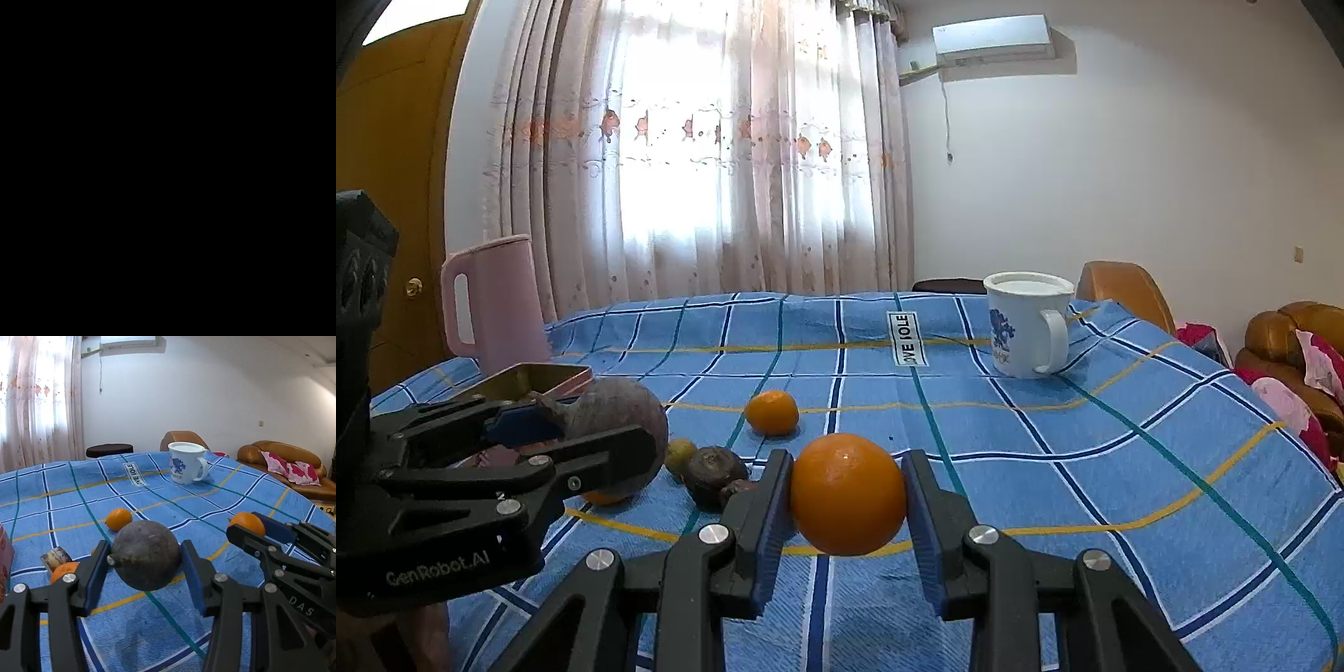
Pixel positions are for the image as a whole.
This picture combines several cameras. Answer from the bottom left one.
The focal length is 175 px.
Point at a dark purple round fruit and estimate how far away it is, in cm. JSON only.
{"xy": [146, 556], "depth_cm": 9.7}
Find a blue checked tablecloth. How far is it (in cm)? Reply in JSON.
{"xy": [64, 499], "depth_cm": 36.2}
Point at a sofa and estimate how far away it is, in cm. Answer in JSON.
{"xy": [291, 451], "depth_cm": 198.0}
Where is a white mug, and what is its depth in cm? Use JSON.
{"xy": [186, 466], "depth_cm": 42.9}
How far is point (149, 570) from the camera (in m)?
0.096
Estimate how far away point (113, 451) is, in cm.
200.0
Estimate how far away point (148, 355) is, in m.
1.890
